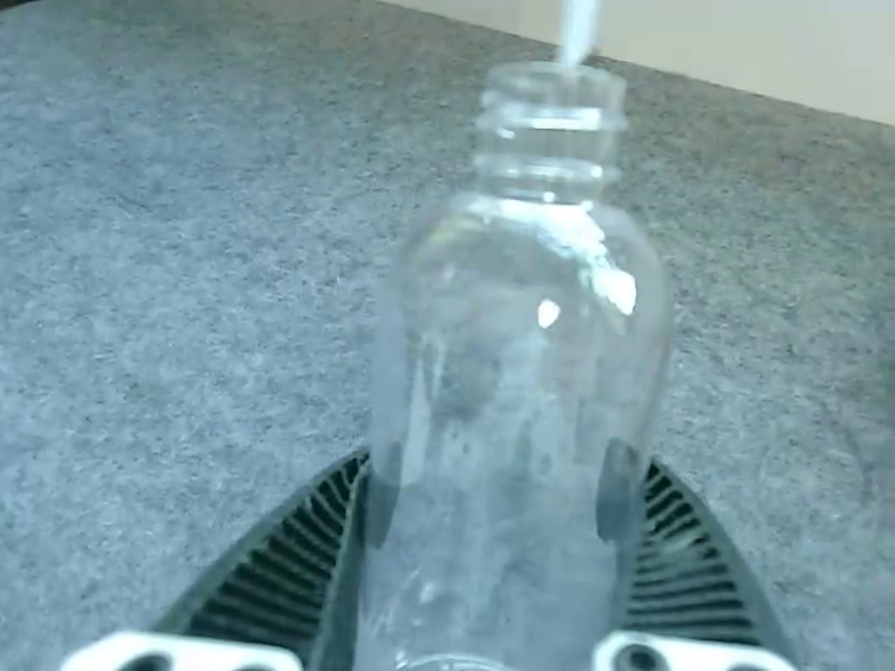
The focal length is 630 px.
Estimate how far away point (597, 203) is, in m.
0.29
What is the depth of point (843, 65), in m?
0.36
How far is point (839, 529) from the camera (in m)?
0.20
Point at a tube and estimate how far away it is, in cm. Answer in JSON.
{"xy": [578, 28], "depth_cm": 43.7}
